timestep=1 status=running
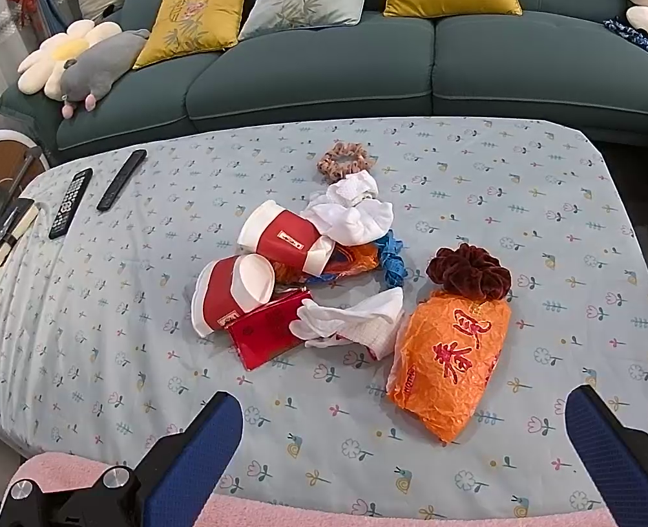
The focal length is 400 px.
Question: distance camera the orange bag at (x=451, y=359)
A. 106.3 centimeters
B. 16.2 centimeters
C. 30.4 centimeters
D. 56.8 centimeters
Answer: C

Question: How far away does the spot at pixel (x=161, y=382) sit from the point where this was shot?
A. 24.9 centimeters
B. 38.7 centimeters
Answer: B

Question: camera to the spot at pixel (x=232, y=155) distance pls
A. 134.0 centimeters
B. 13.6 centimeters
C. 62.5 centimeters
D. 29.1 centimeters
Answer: C

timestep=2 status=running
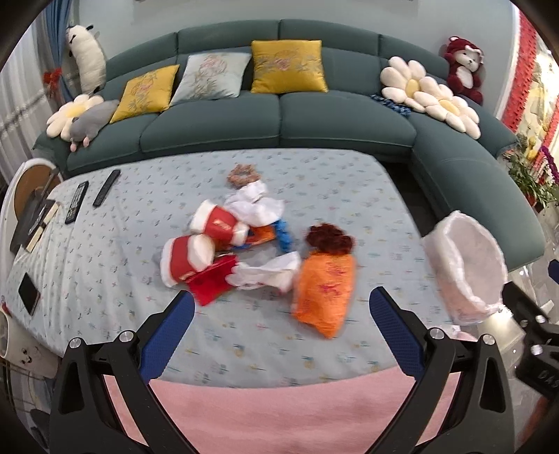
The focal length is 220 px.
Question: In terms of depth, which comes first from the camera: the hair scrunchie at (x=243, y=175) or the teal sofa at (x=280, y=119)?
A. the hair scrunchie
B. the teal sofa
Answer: A

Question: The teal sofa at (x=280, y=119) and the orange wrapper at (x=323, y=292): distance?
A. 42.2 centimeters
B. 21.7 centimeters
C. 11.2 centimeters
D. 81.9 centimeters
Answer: D

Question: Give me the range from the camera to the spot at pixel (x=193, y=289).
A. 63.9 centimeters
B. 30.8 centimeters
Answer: B

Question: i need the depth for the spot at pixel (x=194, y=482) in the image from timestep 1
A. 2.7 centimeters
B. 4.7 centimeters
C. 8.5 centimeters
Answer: C

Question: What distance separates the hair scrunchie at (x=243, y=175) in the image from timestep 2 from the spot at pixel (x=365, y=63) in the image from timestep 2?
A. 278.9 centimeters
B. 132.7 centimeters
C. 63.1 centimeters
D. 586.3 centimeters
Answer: B

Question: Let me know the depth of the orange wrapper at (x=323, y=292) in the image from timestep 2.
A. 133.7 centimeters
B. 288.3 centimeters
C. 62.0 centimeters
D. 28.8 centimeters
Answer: D

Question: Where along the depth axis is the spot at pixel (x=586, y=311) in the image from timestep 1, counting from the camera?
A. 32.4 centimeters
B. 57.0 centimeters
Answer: A

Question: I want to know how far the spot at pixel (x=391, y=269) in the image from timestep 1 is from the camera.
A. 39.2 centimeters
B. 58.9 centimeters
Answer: A

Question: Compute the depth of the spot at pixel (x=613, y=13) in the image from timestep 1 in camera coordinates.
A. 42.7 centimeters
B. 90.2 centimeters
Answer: B

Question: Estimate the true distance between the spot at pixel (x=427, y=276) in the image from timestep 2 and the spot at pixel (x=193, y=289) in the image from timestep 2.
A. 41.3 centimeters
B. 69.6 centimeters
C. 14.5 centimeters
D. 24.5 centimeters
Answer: A

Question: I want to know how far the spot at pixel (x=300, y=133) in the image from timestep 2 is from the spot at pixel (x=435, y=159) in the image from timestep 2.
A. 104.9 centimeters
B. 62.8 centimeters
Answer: B

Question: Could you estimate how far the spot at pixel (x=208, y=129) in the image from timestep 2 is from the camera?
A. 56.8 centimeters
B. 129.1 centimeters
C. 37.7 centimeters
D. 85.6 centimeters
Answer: D

